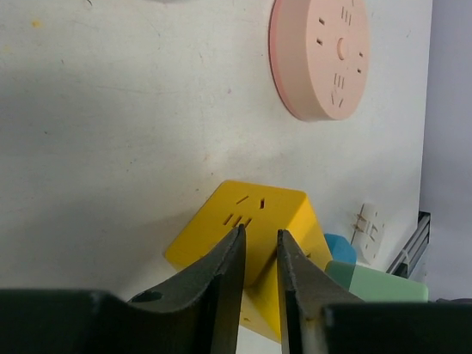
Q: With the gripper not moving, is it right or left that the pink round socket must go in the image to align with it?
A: left
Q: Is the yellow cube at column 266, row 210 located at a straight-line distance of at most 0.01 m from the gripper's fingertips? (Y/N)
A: N.
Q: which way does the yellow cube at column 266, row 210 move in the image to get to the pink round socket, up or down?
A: up
